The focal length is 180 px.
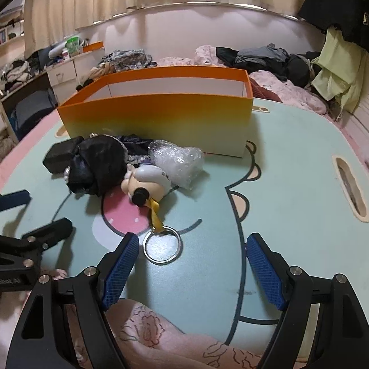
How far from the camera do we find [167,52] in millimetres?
1099

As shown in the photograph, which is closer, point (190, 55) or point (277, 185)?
point (277, 185)

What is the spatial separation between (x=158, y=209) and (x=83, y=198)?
0.291 ft

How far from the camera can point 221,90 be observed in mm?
232

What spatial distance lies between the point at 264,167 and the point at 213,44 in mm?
1277

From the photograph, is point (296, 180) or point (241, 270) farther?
point (296, 180)

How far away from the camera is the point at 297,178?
0.155 m

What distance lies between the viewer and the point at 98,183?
0.143m

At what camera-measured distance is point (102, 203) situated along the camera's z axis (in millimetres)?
156

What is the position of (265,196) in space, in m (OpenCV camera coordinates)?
(0.071, 0.011, 0.142)

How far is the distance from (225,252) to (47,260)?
0.159 meters

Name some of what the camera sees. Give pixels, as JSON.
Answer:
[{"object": "pink floral blanket", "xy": [150, 335]}, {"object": "metal ring", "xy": [162, 247]}]

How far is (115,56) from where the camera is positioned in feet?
3.240

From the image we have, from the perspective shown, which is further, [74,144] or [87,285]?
[74,144]

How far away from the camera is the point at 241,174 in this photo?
0.161 metres

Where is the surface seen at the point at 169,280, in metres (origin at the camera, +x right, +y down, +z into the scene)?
(-0.010, 0.062, 0.101)

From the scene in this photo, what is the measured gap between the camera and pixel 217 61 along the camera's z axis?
32.05 inches

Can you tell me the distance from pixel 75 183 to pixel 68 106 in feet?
0.385
